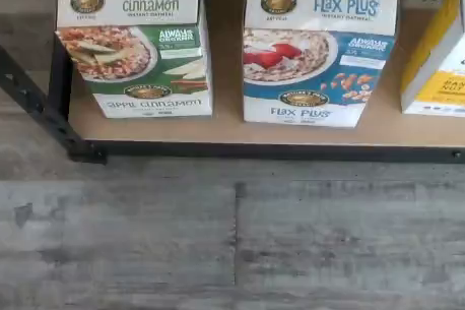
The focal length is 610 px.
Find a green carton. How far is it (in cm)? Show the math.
Pixel: (133, 43)
Endpoints: (63, 44), (207, 44)
Size in pixels = 207 - 63 = 144 px
Actual size ≈ 12.8 cm
Distance from the camera = focal length × actual size / size in pixels = 610 × 12.8 / 144 = 54.2 cm
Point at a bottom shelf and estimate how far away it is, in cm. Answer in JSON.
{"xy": [259, 135], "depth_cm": 70.3}
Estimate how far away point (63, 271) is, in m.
0.784
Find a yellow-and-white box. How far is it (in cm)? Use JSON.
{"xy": [454, 48], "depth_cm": 52.2}
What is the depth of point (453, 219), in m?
0.739
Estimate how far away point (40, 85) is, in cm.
82.4
